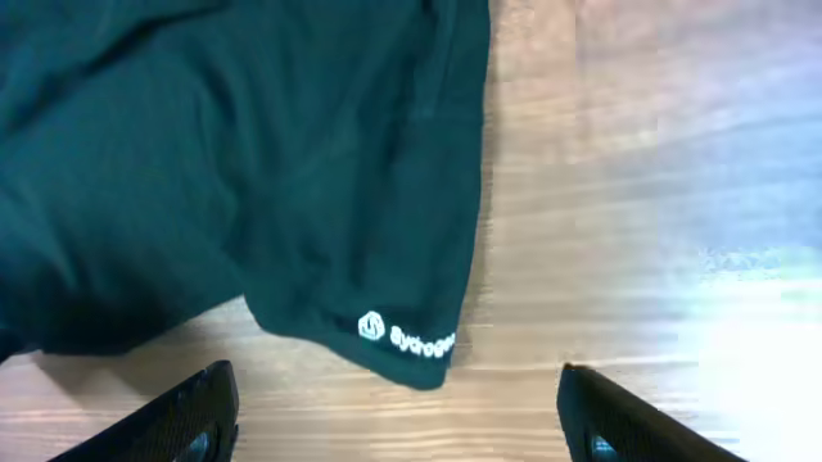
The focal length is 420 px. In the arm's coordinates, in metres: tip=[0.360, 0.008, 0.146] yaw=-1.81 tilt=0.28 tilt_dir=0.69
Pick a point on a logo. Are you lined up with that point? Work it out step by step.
Logo: at (409, 342)
Spot straight below the gripper: (469, 223)
Offset right in the image ≈ -0.035 m
Offset up in the image ≈ -0.083 m
Image right, in the arm's axes = (cos(yaw), sin(yaw)) = (cos(-1.81), sin(-1.81)) = (-0.237, -0.972)
Image up, in the arm's axes = (-sin(yaw), cos(yaw)) = (0.972, -0.237)
Move = offset right × image right + offset up × image up = -0.035 × (-0.237, -0.972) + (-0.083) × (0.972, -0.237) = (-0.072, 0.054) m
New position = tip + move = (0.360, 0.008) + (-0.072, 0.054) = (0.288, 0.062) m
Length of the move = √((-0.072)² + 0.054²) = 0.090 m
Lined up (within 0.02 m)? 0.090 ≥ 0.02, so no
